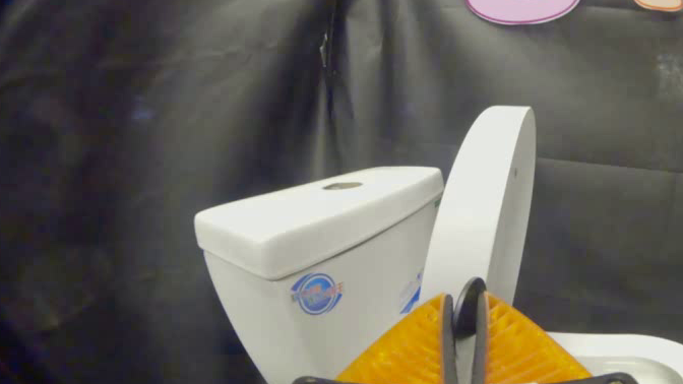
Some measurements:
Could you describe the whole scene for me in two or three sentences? A white toilet with its seat or lid raised stands in front of a dark, wrinkled sheet. Orange gripper fingers reach in from the bottom of the view, and parts of a pink and an orange shape show along the top edge.
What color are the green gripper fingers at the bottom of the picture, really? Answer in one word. Orange
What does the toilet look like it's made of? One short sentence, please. It looks like glazed white ceramic or porcelain.
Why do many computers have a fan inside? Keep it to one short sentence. The fan moves air to keep the components from overheating.
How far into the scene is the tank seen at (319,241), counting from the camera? 252 mm
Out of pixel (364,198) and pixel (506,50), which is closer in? Pixel (364,198)
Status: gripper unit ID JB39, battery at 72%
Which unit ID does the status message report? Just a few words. Unit ID JB39
